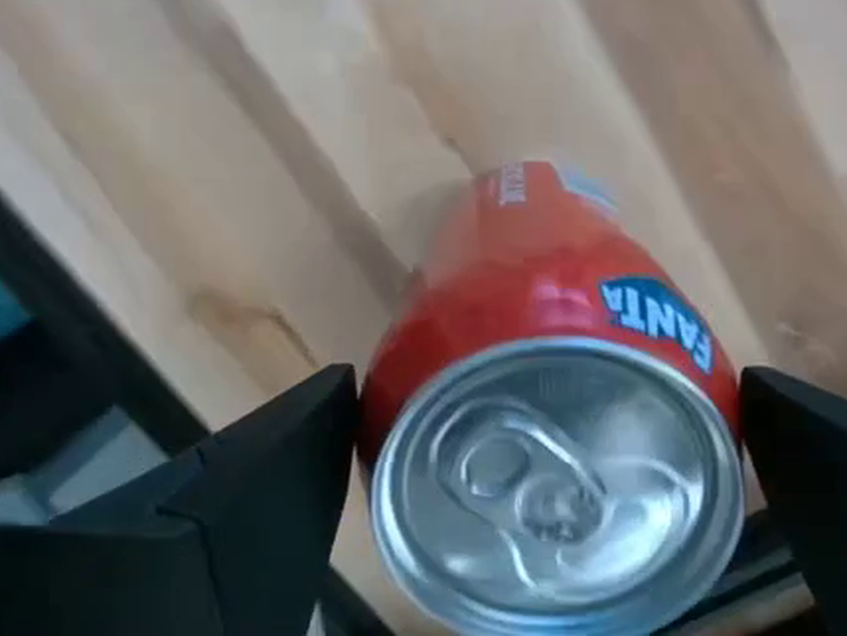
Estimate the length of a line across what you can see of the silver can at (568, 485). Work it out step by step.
Actual size ≈ 5.1 cm
Opposite edges: (374, 483), (741, 488)
Apparent size = √((741 − 374)² + (488 − 483)²) = 367 px
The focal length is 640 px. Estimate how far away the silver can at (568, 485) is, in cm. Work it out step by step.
Distance from the camera = focal length × actual size ÷ apparent size = 640 × 5.1 ÷ 367 = 8.9 cm
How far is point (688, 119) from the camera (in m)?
0.193
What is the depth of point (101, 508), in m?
0.060
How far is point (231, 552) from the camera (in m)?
0.064
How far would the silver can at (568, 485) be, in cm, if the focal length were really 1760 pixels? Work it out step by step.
Distance from the camera = focal length × actual size ÷ apparent size = 1760 × 5.1 ÷ 367 = 24.5 cm
